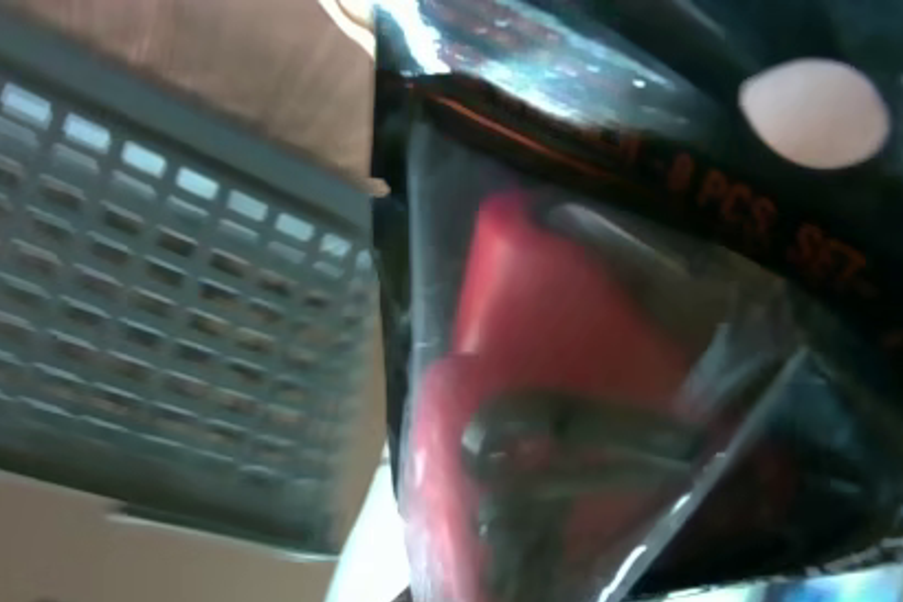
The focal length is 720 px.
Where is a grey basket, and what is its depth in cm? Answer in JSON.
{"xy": [75, 299], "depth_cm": 45.1}
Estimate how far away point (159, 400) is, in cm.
47.2
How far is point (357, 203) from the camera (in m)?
0.55
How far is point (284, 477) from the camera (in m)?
0.51
